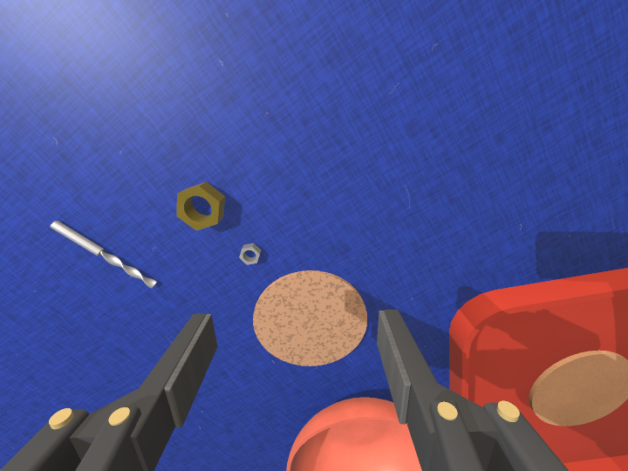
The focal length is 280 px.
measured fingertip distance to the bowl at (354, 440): 23.2 centimeters
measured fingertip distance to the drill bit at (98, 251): 16.3 centimeters
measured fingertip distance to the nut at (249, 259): 9.5 centimeters
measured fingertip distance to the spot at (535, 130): 18.7 centimeters
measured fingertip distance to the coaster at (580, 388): 29.5 centimeters
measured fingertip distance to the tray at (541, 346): 23.8 centimeters
